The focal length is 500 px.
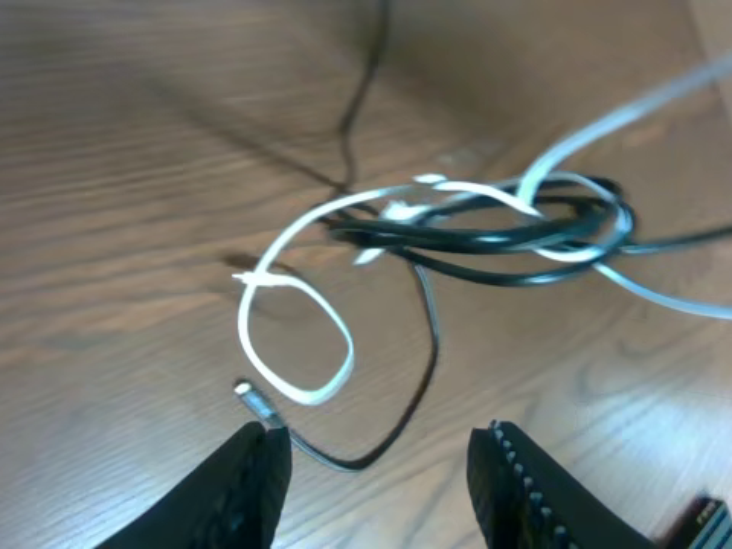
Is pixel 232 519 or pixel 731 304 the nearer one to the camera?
pixel 232 519

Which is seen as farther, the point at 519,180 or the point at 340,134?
the point at 519,180

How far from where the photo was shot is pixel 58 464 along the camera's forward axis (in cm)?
26.5

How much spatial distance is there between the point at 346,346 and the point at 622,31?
53.3 centimetres

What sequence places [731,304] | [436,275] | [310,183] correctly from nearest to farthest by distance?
[310,183], [436,275], [731,304]

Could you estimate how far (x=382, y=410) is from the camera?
359 millimetres

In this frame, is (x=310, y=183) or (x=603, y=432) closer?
(x=310, y=183)

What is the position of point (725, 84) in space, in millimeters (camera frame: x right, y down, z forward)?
(511, -270, 681)

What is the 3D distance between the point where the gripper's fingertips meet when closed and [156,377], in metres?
0.236

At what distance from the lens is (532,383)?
432mm

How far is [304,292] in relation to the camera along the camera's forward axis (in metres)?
0.345

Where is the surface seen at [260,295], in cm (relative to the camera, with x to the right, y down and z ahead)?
(-7.0, 1.4, 33.0)

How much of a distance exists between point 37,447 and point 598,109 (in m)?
0.583

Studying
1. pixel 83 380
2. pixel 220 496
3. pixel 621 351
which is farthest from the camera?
pixel 621 351

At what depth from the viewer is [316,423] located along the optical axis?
335 millimetres

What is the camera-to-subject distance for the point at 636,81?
1.926 ft

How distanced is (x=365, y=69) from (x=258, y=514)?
375 mm

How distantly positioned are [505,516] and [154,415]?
0.258 metres

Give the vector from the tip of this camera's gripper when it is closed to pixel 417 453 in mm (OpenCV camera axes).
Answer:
(36, 100, 272)

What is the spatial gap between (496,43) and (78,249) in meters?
0.408

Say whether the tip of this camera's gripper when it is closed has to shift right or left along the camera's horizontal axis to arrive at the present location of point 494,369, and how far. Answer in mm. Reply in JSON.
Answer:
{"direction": "right", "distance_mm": 107}

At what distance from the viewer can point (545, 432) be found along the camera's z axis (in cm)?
43.0

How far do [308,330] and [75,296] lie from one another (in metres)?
0.140

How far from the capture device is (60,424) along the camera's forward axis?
0.881 feet

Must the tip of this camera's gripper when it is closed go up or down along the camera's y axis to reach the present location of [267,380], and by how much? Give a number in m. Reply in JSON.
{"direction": "down", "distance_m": 0.035}

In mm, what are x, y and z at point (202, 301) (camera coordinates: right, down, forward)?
(-102, 17, 313)

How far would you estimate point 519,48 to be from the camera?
49.4 centimetres
